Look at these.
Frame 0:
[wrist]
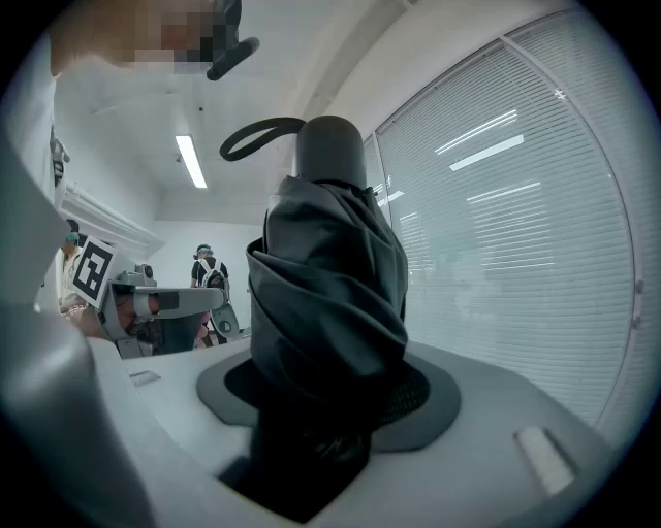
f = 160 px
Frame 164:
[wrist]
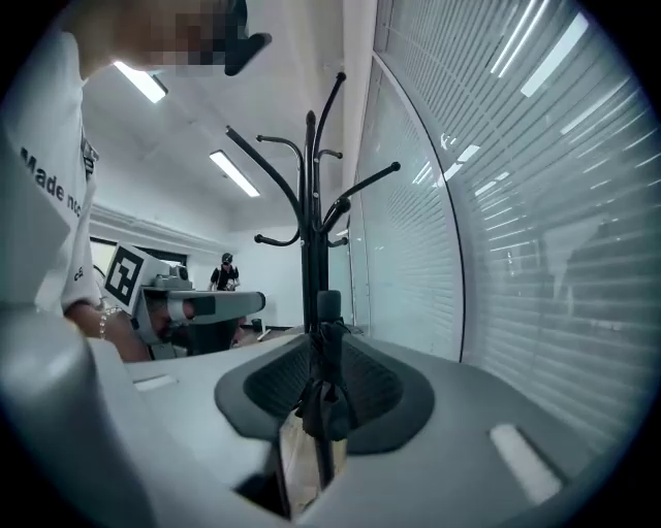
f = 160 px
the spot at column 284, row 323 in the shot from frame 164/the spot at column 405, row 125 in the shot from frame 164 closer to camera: The spot at column 405, row 125 in the shot from frame 164.
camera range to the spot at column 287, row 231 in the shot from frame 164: 3947 mm.
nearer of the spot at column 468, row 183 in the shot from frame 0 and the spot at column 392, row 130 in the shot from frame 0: The spot at column 468, row 183 in the shot from frame 0.
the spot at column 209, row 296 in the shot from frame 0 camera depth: 153 mm.
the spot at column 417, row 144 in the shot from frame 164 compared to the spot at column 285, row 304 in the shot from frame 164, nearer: The spot at column 417, row 144 in the shot from frame 164.
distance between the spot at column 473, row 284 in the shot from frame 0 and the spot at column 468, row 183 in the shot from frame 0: 446 mm.
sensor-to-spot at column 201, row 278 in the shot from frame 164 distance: 3542 mm.
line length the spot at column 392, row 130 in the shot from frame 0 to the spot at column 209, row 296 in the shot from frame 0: 1276 mm.
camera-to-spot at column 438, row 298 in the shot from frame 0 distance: 689 mm.
